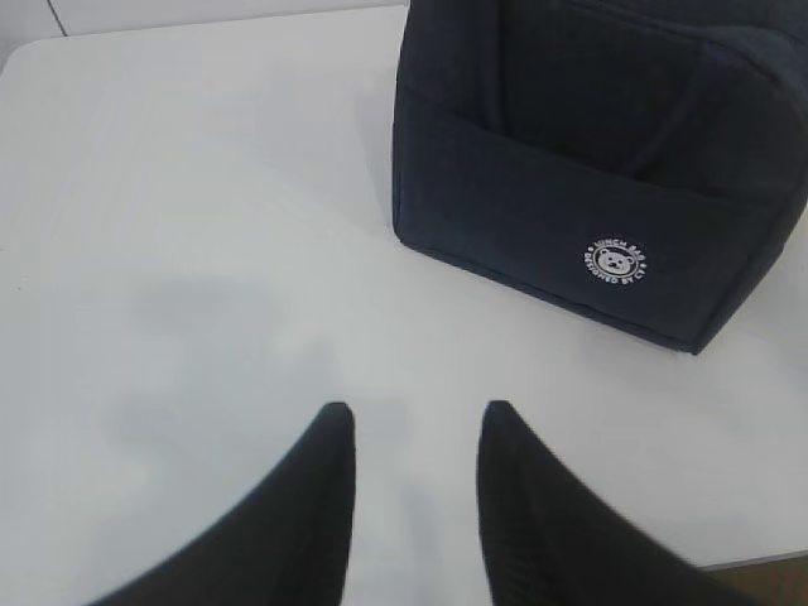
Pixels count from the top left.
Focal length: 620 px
the lunch bag at (x=606, y=164) in-plane TCP correction (centimeters): 9 right; 2 up
range to the lunch bag at (x=606, y=164) (centimeters): 30
